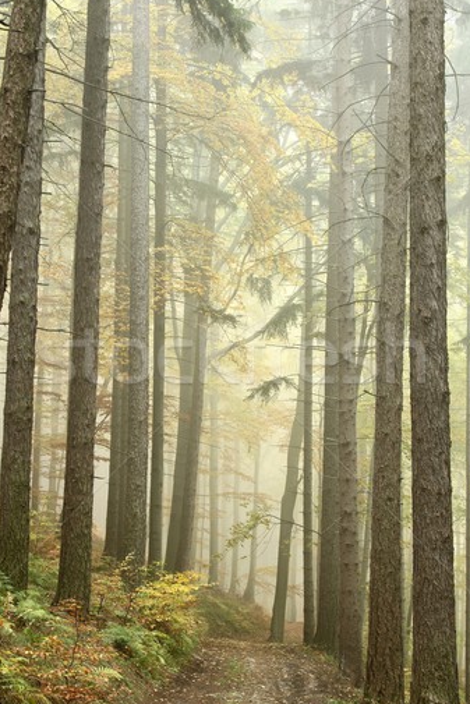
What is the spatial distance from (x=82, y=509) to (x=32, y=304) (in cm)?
269

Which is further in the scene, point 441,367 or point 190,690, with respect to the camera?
point 190,690

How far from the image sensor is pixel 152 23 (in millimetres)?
16995

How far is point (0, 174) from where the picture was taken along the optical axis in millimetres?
5693

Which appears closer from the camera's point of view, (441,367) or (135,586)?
(441,367)

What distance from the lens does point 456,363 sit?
2525 cm

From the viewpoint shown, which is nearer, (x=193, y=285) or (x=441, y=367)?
(x=441, y=367)

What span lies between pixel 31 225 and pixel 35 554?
21.5 ft

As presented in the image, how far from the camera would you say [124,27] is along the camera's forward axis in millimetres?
19511

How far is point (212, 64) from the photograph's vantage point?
19579 mm

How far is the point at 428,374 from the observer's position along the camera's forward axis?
300 inches

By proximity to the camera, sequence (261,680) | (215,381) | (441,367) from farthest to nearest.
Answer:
(215,381) > (261,680) > (441,367)

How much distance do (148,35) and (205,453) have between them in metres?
20.7

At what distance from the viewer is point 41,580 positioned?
10964 mm

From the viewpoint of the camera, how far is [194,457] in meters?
18.7

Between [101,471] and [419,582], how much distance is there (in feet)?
167

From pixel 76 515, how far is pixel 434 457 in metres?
4.60

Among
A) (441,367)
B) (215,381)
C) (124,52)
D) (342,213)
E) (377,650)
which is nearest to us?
(441,367)

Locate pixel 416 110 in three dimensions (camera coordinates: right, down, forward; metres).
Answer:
(1.88, -2.50, 7.82)

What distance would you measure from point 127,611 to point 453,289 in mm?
12753

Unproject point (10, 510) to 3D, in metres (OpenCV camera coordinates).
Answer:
(-2.63, 1.86, 8.79)

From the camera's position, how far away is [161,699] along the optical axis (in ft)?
29.0

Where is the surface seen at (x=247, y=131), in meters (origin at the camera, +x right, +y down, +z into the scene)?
(0.28, -4.84, 16.54)
